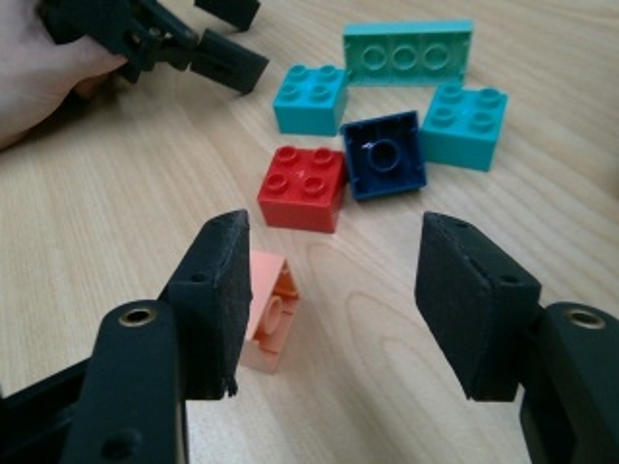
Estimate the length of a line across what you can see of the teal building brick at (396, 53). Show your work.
True span ~ 6.4 cm
Opposite edges: (345, 56), (469, 51)
Span in pixels = sqrt((469 - 345)**2 + (56 - 51)**2) = 124 px
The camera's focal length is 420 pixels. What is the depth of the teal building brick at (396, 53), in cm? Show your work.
Distance from the camera = focal length * true span / span in pixels = 420 * 6.4 / 124 = 21.7 cm
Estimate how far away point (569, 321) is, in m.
0.067
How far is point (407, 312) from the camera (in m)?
0.155
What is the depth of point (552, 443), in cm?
6.4
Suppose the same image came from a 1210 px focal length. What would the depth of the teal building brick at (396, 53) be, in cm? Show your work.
Distance from the camera = focal length * true span / span in pixels = 1210 * 6.4 / 124 = 62.5 cm
